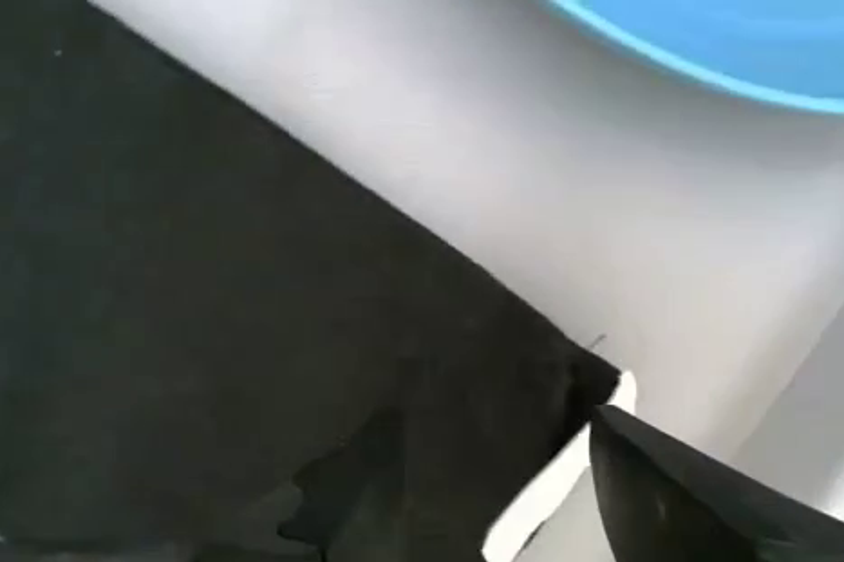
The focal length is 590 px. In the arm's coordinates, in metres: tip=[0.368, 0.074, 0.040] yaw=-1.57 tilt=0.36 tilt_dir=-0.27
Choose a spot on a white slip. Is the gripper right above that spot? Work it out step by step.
White slip: pixel (548, 492)
Where the gripper would land: (480, 409)
Gap right in the image: about 0.013 m
Gap up in the image: about -0.018 m
Image right, in the arm's axes = (cos(yaw), sin(yaw)) = (cos(-1.57), sin(-1.57)) = (0.001, -1.000)
Image up, in the arm's axes = (-sin(yaw), cos(yaw)) = (1.000, 0.001)
Move = gap right * image right + gap up * image up = 0.013 * (0.001, -1.000) + (-0.018) * (1.000, 0.001) = (-0.018, -0.013) m
Goal = tip + move = (0.368, 0.074) + (-0.018, -0.013) = (0.350, 0.061) m
Length of the move = sqrt((-0.018)^2 + (-0.013)^2) = 0.022 m
Lined up (within 0.02 m)? 0.022 >= 0.02, so no
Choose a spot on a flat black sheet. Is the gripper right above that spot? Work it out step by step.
Flat black sheet: pixel (141, 309)
Where the gripper would land: (480, 409)
Gap right in the image: about -0.082 m
Gap up in the image: about 0.024 m
Image right, in the arm's axes = (cos(yaw), sin(yaw)) = (cos(-1.57), sin(-1.57)) = (0.001, -1.000)
Image up, in the arm's axes = (-sin(yaw), cos(yaw)) = (1.000, 0.001)
Move = gap right * image right + gap up * image up = -0.082 * (0.001, -1.000) + 0.024 * (1.000, 0.001) = (0.024, 0.082) m
Goal = tip + move = (0.368, 0.074) + (0.024, 0.082) = (0.392, 0.156) m
Length of the move = sqrt(0.024^2 + 0.082^2) = 0.085 m
Lined up (within 0.02 m)? 0.085 >= 0.02, so no
